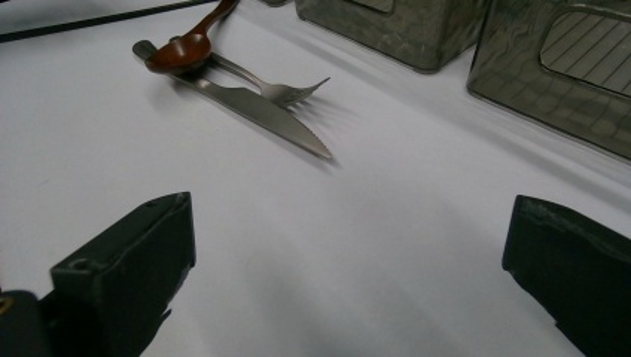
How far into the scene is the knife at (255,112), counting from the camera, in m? 0.206 m
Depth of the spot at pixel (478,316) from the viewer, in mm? 121 mm
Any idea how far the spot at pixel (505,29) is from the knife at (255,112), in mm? 148 mm
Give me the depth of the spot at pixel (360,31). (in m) 0.242 m
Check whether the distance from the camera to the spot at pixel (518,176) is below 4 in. No
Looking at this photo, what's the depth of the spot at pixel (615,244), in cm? 6.1 cm
